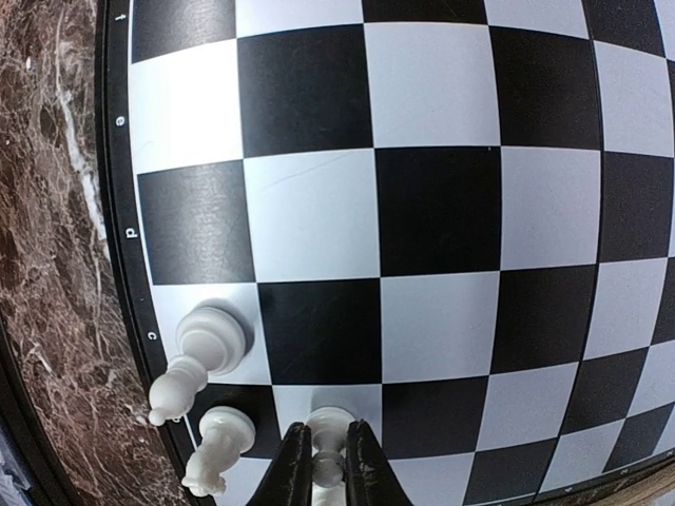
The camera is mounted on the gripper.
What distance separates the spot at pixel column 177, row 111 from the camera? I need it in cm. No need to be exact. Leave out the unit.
8
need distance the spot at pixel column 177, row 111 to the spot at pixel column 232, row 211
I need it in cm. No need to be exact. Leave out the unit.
3
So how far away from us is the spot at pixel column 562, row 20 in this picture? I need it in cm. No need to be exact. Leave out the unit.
7
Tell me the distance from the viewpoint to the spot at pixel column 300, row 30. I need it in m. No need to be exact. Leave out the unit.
0.08
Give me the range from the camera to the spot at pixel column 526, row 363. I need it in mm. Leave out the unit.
92
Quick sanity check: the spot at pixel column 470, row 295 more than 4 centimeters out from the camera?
yes
